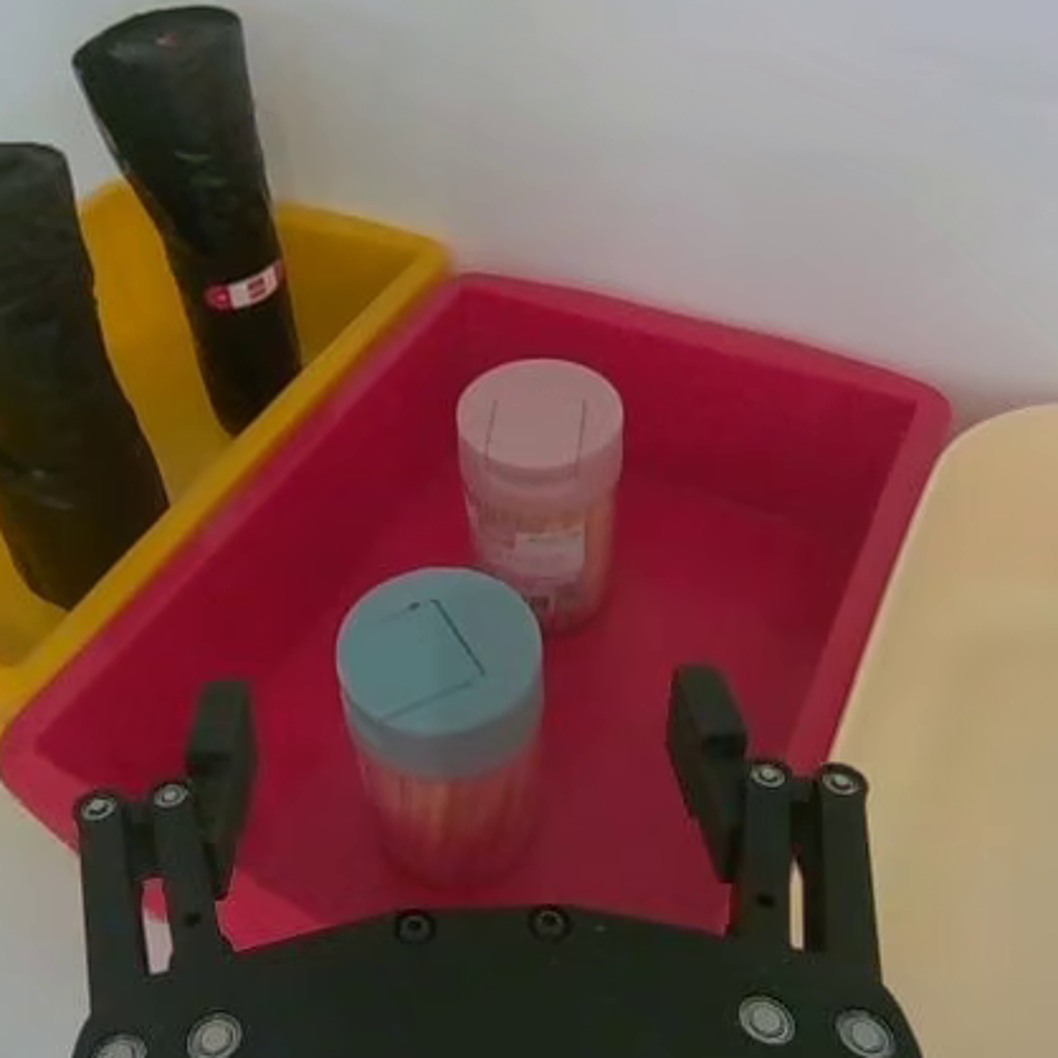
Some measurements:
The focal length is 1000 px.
Based on the photo, the length of the pink-lidded jar at pixel (537, 479) is estimated at eight centimetres.
The width across the pink-lidded jar at pixel (537, 479) works out to five centimetres.
The direct distance between the blue-lidded jar at pixel (441, 720) and the taller slim black roll at pixel (188, 201) works out to twenty-one centimetres.
In this photo, of the blue-lidded jar at pixel (441, 720) and the taller slim black roll at pixel (188, 201), the more distant one is the taller slim black roll.
